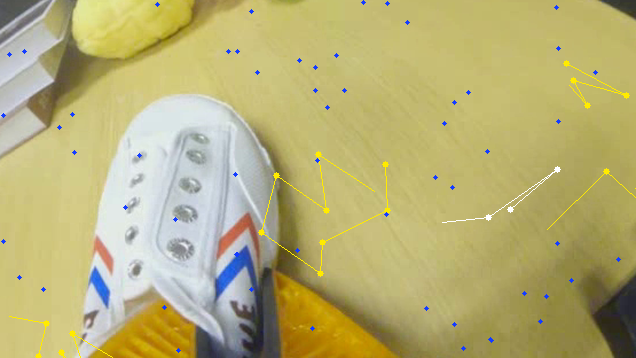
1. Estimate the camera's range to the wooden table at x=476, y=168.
19.7 cm
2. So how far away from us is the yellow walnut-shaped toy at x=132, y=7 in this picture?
35.1 cm
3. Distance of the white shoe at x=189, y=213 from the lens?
15.2 cm
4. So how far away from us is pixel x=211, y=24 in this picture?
40.4 cm
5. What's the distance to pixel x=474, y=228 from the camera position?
17.6 cm
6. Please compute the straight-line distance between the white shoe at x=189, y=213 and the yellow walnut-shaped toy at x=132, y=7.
35.1 cm
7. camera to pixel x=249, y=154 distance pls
19.0 cm
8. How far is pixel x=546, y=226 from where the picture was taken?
16.4 cm
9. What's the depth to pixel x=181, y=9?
39.6 cm
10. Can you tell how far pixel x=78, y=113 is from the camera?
36.4 cm
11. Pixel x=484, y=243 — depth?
17.0 cm
